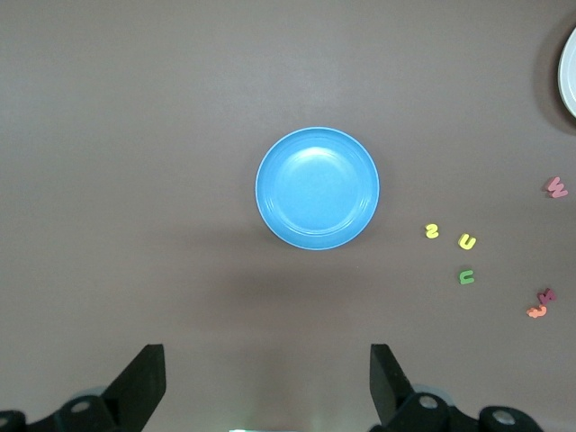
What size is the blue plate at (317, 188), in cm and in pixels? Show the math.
Physical size: about 19.9 cm
Edges: (255, 189), (380, 189)
Size in pixels = 380 - 255 = 125 px
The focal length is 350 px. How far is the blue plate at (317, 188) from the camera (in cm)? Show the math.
Depth = focal length * physical size / size in pixels = 350 * 19.9 / 125 = 55.7 cm
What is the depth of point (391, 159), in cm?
57.2
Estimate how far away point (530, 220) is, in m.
0.591
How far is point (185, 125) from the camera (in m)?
0.565
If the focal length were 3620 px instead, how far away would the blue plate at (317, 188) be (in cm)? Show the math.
Depth = focal length * physical size / size in pixels = 3620 * 19.9 / 125 = 576.3 cm
